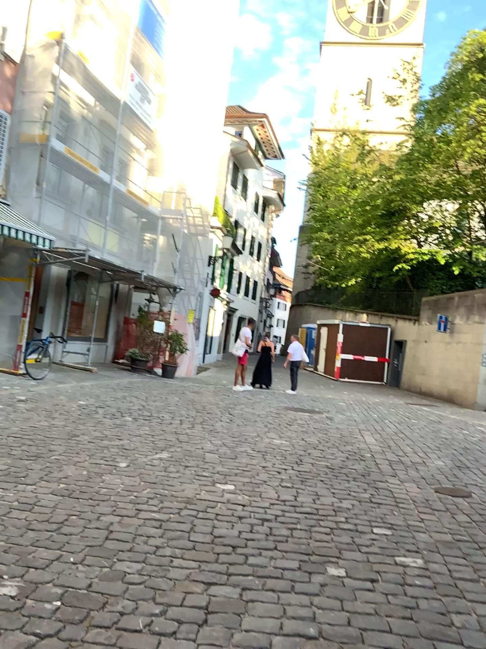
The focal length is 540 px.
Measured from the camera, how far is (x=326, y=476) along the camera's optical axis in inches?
194

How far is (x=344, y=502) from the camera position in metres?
4.13

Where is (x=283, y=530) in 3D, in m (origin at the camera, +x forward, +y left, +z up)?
(3.37, -0.26, -1.33)

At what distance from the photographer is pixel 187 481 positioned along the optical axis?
13.8ft

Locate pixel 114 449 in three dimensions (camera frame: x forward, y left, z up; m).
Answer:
(4.80, 1.14, -1.17)

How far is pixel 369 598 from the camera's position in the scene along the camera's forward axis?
8.43 feet

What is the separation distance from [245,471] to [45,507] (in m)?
1.83

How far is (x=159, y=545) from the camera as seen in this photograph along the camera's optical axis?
2.98 m

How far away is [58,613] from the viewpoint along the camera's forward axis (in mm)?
2217

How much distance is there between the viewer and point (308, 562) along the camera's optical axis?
9.43 feet

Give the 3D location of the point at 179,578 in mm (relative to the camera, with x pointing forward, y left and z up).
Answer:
(2604, 301, -1256)

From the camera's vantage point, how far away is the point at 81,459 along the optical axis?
4.44 meters

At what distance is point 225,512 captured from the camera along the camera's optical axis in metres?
3.62

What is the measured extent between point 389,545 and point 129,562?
1.56 meters
